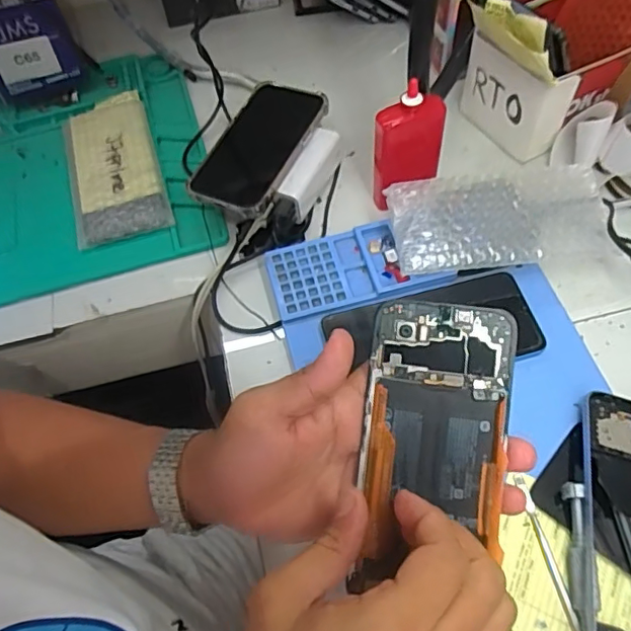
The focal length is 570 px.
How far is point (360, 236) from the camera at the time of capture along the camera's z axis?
496 mm

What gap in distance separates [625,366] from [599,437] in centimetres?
8.0

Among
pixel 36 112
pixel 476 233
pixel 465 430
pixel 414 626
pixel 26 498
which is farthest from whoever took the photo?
pixel 36 112

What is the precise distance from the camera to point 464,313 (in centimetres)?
31.0

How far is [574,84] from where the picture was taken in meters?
0.483

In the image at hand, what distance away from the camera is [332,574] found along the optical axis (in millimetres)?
273

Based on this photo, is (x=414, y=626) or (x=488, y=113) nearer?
(x=414, y=626)

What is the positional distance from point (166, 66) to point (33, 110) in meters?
0.153

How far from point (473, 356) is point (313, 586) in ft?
0.468

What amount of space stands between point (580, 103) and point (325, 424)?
40.1 cm

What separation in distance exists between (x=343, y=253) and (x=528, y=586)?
0.926 feet

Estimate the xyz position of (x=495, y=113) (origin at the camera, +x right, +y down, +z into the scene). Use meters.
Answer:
(0.170, -0.190, 0.536)

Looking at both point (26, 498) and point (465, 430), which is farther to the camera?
point (26, 498)

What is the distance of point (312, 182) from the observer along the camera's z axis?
522 millimetres

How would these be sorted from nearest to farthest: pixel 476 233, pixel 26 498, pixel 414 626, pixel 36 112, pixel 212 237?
1. pixel 414 626
2. pixel 26 498
3. pixel 476 233
4. pixel 212 237
5. pixel 36 112

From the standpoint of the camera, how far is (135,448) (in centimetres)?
37.2

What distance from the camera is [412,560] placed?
0.252 m

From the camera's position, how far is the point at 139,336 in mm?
529

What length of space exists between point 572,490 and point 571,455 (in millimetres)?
38

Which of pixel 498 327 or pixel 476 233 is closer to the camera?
pixel 498 327

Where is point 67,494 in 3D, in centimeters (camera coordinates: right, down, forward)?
(-16.4, 11.8, 37.5)

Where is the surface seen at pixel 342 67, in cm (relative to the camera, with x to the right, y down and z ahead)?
(3.2, -29.3, 67.1)

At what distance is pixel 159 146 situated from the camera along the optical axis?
1.915ft
